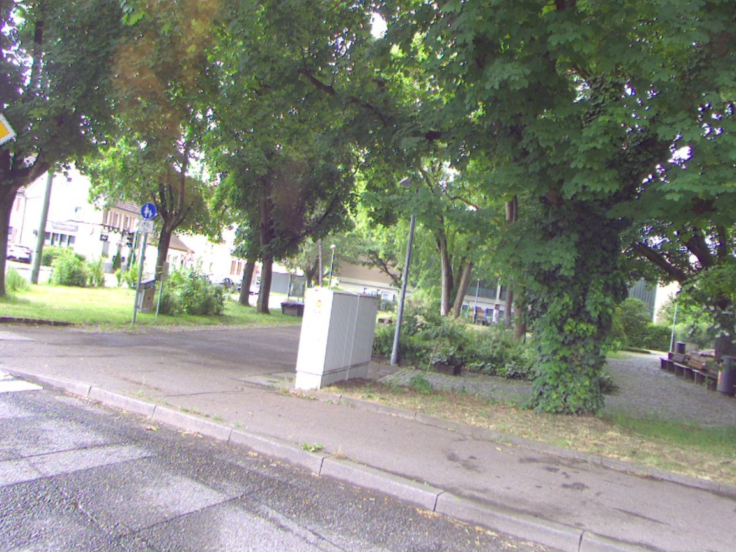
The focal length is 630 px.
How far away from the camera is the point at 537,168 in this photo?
7.00 metres

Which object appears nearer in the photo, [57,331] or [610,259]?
[610,259]

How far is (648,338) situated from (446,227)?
50725mm

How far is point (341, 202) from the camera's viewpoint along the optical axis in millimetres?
28527

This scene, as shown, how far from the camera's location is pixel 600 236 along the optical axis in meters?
8.51

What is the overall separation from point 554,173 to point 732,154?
1785mm

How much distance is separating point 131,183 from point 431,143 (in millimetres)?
23416

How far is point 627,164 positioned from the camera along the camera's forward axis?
8.32 metres

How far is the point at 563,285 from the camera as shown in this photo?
8.54 meters

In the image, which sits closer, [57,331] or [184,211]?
[57,331]

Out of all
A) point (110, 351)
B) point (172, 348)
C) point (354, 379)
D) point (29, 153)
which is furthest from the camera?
point (29, 153)

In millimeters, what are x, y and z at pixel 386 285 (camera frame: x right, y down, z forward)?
(2141, 990, 71777)

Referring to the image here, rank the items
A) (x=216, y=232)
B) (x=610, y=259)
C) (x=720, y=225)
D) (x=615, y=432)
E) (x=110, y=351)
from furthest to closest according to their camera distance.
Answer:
(x=216, y=232) → (x=110, y=351) → (x=610, y=259) → (x=615, y=432) → (x=720, y=225)

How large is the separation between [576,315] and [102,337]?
8982 mm

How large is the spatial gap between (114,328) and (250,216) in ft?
60.6

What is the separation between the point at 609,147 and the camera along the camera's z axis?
6.07 m

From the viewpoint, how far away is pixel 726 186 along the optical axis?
651 cm

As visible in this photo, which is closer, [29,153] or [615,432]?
[615,432]

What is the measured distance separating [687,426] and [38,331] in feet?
37.1

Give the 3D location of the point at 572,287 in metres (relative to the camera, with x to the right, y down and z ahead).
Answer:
(2.77, 0.15, 8.60)

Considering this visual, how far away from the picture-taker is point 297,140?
1382cm

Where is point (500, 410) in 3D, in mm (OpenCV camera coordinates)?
(1791, 1756, 8544)

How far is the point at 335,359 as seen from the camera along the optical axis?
8.63 m
